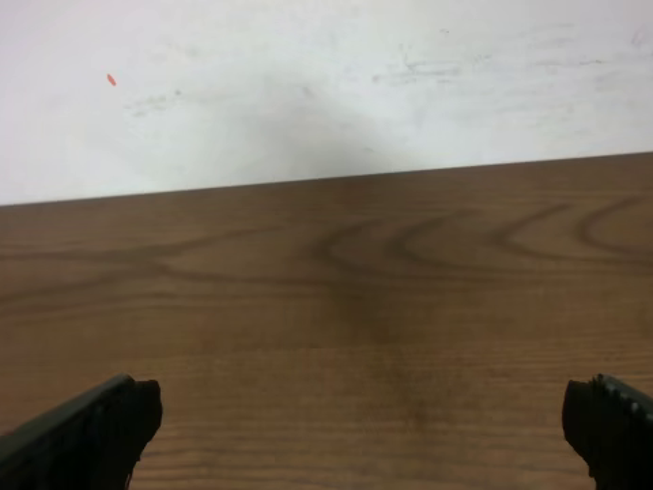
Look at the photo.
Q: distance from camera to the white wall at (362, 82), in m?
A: 0.429 metres.
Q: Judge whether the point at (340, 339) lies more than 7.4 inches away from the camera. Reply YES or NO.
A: YES.
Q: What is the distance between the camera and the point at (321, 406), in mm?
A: 418 millimetres.
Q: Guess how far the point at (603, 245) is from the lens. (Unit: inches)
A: 18.0 inches.
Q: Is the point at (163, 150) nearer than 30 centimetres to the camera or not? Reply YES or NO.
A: NO.
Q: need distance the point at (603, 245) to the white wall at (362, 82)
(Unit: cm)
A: 31.2 centimetres.
